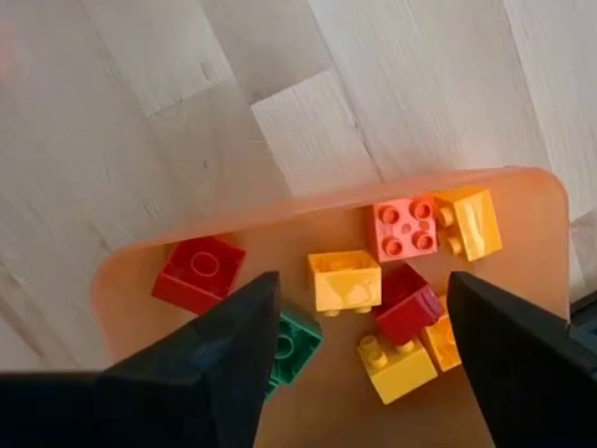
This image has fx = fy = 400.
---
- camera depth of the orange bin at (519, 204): 0.172 metres.
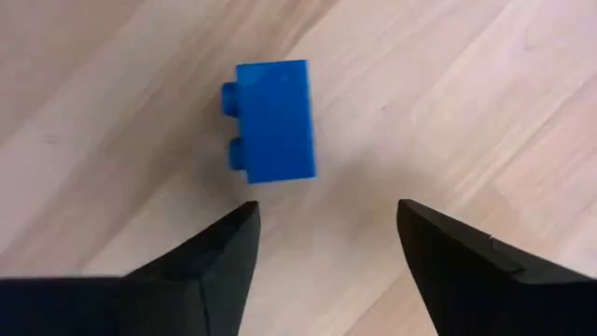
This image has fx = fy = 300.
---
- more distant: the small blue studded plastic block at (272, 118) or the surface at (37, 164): The surface at (37, 164).
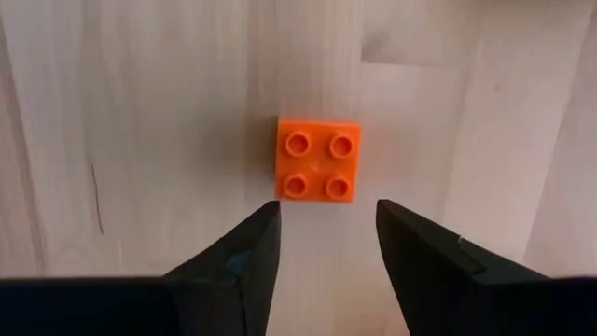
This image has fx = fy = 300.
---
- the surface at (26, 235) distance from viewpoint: 0.140 metres.
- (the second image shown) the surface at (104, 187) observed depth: 0.107 metres.
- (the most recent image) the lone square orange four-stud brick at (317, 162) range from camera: 0.114 metres.
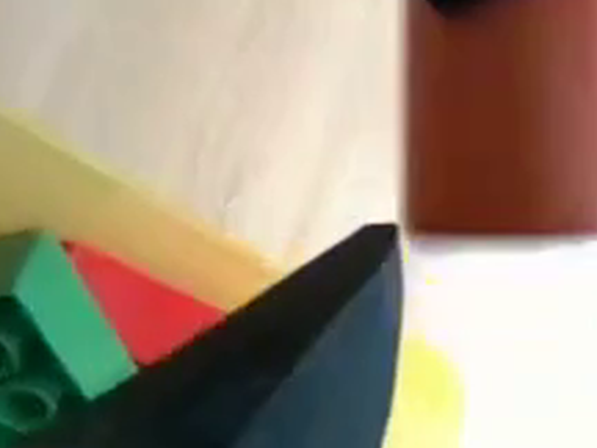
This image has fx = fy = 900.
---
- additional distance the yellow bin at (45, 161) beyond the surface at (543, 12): 0.111 metres.
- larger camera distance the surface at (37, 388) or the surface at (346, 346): The surface at (37, 388).
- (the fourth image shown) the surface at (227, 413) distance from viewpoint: 0.066 metres.
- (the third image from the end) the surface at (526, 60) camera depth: 0.120 metres.
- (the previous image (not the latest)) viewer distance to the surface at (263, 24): 0.119 metres.
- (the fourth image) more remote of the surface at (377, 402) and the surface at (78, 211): The surface at (78, 211).
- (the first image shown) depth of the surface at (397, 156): 0.212 metres.
